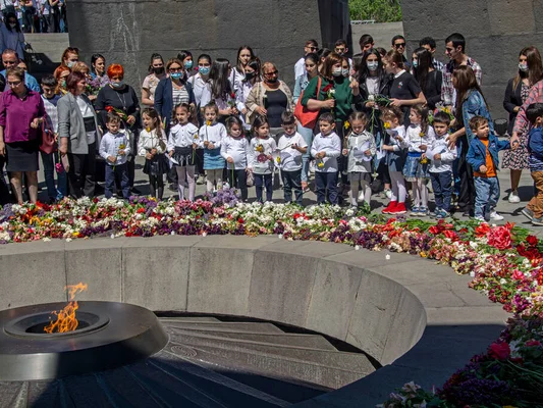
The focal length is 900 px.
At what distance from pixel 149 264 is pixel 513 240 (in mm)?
3294

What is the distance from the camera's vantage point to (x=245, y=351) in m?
6.85

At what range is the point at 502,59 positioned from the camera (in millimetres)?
15164

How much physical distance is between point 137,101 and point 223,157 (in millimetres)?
1979

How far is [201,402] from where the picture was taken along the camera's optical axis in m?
5.73

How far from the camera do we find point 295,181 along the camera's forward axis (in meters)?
10.4

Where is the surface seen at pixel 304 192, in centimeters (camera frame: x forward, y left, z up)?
(1180, -43, 15)

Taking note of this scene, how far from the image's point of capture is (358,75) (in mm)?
11786

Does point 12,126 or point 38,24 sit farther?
point 38,24

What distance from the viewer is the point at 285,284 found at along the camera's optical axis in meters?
7.89

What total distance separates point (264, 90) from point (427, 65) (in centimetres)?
207

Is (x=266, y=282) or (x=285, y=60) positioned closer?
(x=266, y=282)

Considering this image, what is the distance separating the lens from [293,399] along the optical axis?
19.6ft

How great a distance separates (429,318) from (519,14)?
10.3m

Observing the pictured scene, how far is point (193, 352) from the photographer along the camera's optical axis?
6.66 metres

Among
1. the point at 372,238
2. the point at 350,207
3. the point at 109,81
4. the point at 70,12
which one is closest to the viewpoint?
the point at 372,238

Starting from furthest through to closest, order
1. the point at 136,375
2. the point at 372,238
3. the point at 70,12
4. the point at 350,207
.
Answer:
the point at 70,12
the point at 350,207
the point at 372,238
the point at 136,375

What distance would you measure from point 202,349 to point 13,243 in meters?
2.92

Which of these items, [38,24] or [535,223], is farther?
[38,24]

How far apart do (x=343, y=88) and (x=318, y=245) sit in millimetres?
3504

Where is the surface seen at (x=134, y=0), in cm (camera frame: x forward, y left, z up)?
(1553, 235, 350)

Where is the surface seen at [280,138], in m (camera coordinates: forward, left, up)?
(10.45, -0.11, 0.76)

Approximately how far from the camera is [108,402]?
5652 mm
